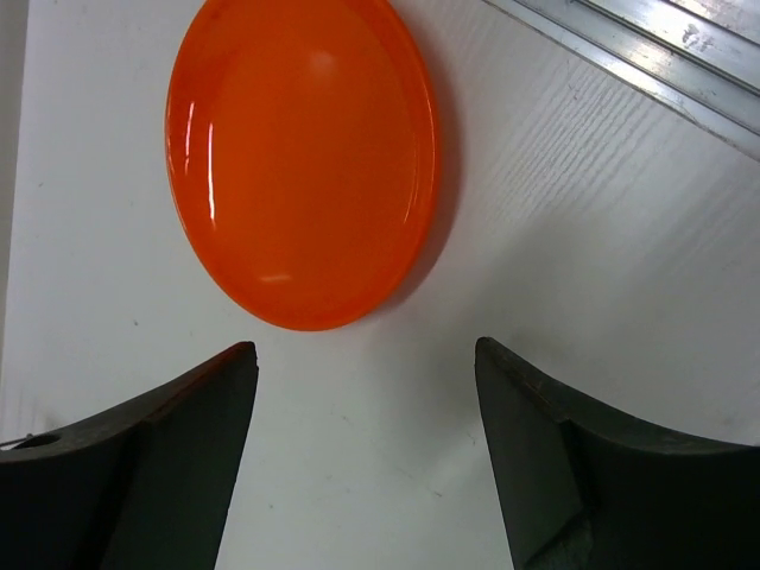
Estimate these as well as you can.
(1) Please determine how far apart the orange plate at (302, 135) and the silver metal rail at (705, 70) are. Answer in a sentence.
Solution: The orange plate at (302, 135) and the silver metal rail at (705, 70) are 14.4 cm apart.
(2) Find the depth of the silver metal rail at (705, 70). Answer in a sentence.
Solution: From the viewpoint of this photo, the silver metal rail at (705, 70) is 13.4 cm away.
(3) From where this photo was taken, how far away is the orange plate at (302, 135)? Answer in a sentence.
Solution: The distance between the lens and the orange plate at (302, 135) is 20.1 cm.
